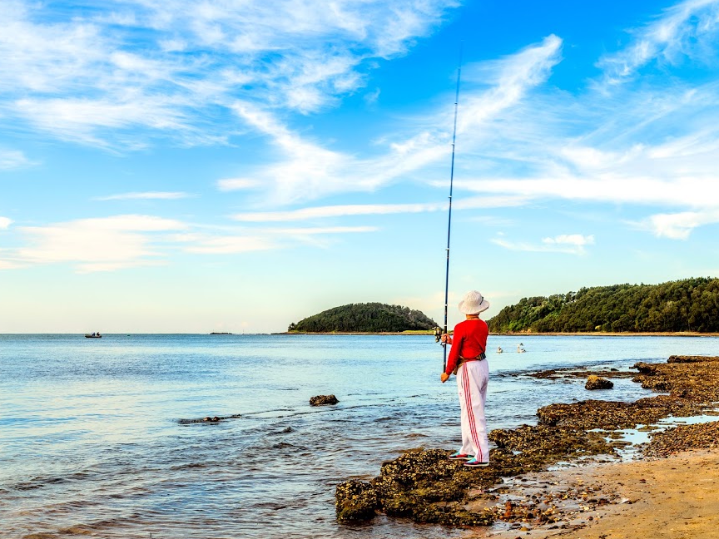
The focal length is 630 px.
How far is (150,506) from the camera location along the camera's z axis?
430 inches

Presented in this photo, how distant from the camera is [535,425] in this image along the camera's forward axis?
17.9 metres

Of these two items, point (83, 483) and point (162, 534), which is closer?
point (162, 534)

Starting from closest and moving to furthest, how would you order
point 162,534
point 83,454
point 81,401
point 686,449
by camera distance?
point 162,534 → point 686,449 → point 83,454 → point 81,401

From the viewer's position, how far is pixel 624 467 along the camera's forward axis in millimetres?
11230

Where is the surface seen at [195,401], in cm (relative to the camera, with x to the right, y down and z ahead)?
(-776, 623, 2938)

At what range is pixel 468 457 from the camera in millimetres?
11042

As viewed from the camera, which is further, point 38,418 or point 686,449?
point 38,418

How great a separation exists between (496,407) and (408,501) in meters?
15.2

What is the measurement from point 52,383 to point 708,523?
40952mm

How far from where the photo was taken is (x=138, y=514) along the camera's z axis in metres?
10.4

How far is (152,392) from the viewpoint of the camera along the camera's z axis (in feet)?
112

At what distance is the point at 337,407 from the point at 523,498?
1725 cm

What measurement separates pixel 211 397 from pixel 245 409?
6188 mm

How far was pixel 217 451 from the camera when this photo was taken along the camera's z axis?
53.3ft

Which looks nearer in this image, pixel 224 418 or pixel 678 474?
pixel 678 474

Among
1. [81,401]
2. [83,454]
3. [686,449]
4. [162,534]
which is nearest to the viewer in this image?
[162,534]

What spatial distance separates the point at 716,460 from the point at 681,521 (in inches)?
161

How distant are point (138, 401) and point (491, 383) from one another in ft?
65.1

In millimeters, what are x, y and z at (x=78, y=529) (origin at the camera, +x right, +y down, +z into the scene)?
(-4391, 4070, 9663)

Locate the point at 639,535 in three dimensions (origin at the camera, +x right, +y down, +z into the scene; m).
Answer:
(3.15, 3.00, 7.23)

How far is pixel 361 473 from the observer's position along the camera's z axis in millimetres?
13046

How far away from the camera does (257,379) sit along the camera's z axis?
1725 inches
